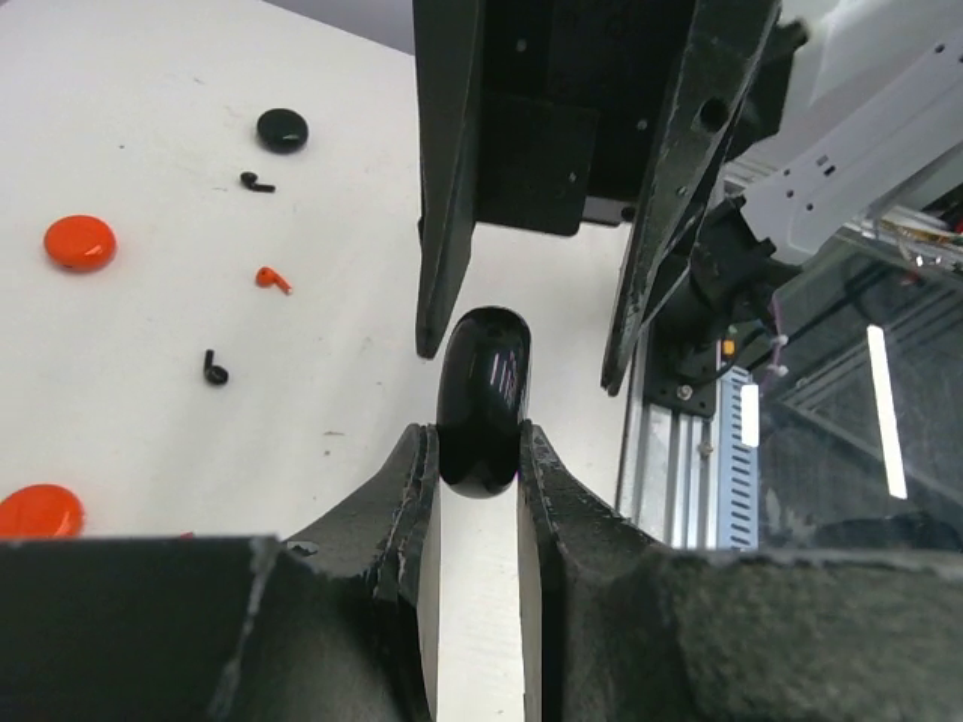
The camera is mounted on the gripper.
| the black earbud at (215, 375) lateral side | Left |
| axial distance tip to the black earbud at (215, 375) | 19.7cm |
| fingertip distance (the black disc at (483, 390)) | 2.2cm |
